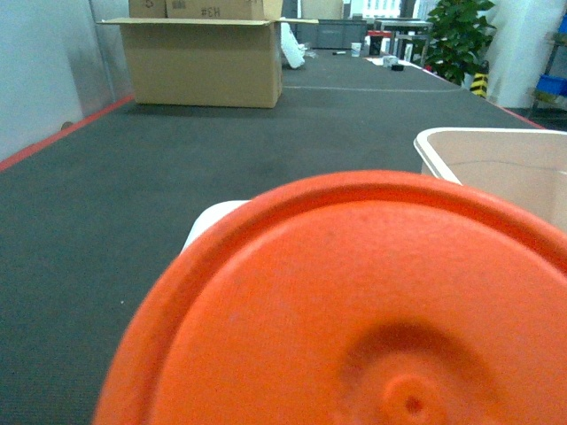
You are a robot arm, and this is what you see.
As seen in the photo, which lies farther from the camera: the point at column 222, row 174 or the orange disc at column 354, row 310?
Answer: the point at column 222, row 174
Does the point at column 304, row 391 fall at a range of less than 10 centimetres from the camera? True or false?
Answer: true
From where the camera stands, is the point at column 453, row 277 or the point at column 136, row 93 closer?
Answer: the point at column 453, row 277
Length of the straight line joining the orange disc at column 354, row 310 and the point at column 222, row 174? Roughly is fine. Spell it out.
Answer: sixty-five centimetres
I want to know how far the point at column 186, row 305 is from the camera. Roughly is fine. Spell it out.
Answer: seven centimetres
